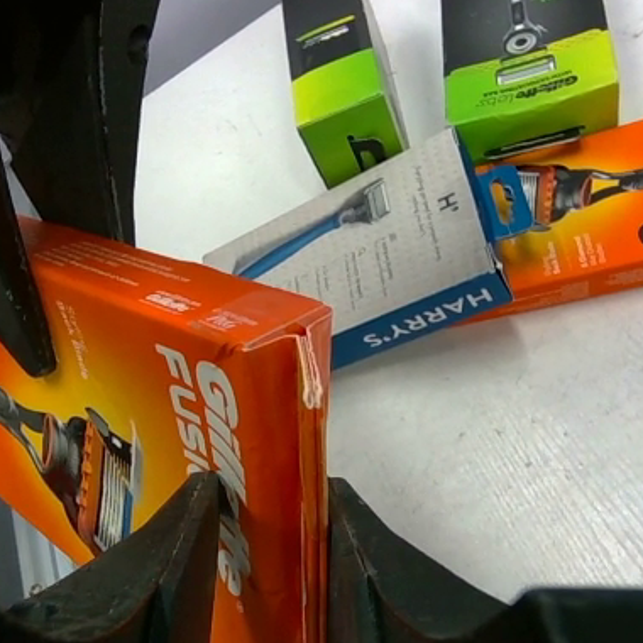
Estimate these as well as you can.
Was the camera aimed too far left to have the green box at pixel column 530, row 53 centred?
yes
Suppose the lens faces south horizontally: is the green box at pixel column 530, row 53 more to the west or east of the image centre?
west
